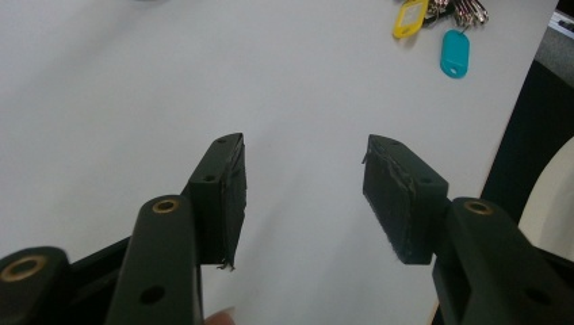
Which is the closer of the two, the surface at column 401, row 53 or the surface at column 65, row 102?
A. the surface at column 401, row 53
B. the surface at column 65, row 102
B
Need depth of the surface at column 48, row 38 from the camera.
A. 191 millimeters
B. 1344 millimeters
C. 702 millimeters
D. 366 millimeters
A
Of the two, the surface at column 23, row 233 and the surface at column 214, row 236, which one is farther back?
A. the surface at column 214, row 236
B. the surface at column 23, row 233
B
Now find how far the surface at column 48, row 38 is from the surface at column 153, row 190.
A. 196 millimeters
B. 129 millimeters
B
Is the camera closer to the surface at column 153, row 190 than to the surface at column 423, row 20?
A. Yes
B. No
A
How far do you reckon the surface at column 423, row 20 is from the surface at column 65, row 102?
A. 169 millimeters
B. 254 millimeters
B
